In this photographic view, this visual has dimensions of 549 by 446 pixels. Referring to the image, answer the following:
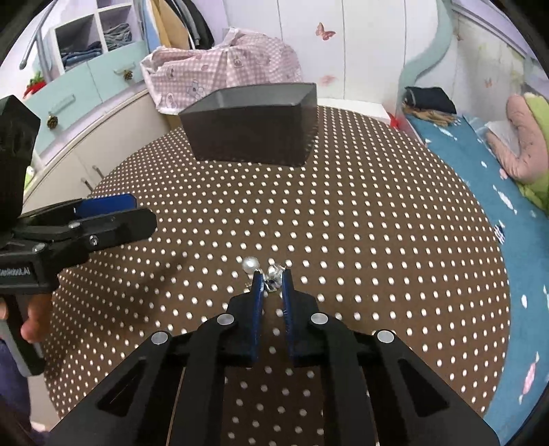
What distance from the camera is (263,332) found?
11.7 centimetres

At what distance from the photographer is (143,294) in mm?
142

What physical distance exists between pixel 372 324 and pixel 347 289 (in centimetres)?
2.9

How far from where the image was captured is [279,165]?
219 mm

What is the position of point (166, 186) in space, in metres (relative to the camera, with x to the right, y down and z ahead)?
(-0.123, -0.050, 0.229)

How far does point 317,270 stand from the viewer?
0.138 m

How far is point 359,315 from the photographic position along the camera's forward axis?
0.114 metres

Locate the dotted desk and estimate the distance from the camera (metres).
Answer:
(377, 220), 0.157 metres

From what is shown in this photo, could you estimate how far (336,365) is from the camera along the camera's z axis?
0.053m

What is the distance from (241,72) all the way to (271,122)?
69.4 centimetres

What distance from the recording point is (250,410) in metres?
0.086

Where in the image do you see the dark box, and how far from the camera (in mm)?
(250,124), 189 mm

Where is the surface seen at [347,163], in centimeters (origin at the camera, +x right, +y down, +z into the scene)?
(8.3, -7.0, 21.0)

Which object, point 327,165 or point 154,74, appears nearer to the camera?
point 327,165

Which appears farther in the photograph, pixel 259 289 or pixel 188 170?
pixel 188 170

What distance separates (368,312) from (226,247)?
0.368 feet

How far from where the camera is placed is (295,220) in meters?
0.169

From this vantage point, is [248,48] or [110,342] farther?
[248,48]

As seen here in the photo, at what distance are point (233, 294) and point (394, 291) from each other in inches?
4.24
